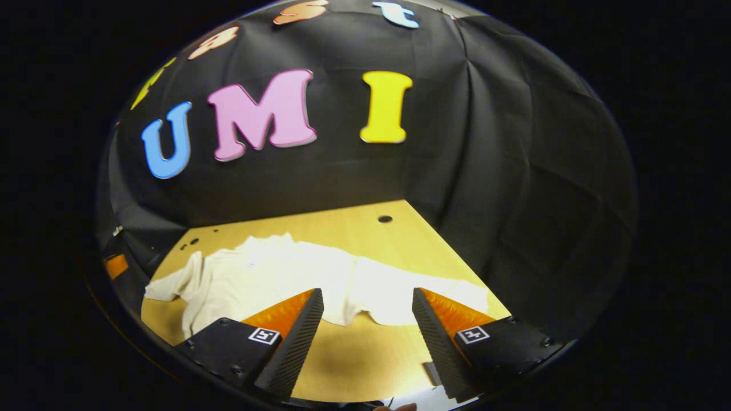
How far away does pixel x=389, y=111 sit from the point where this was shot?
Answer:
Depth: 0.569 metres.
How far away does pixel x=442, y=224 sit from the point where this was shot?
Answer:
Depth: 0.841 metres.
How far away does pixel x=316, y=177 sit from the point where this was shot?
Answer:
Depth: 0.647 metres.
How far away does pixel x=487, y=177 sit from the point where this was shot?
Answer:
Depth: 0.610 metres.
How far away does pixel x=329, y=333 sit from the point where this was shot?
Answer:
Depth: 0.254 metres.
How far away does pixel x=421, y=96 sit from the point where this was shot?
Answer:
Depth: 0.557 metres.
